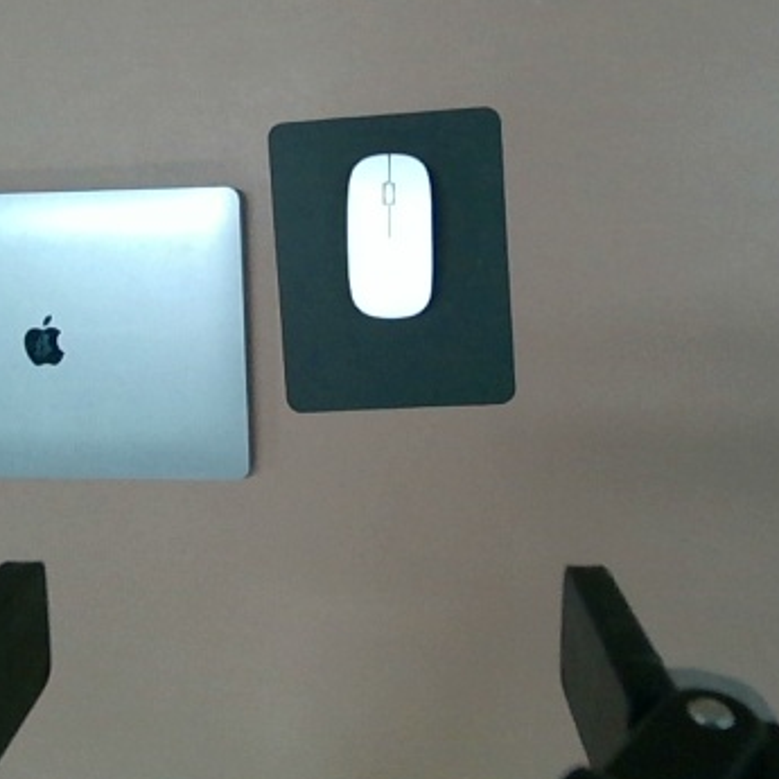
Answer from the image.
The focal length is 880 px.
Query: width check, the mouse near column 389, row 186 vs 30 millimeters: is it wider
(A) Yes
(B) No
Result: A
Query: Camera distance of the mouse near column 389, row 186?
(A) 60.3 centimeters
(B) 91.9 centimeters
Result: A
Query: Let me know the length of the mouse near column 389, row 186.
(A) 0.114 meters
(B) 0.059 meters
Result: A
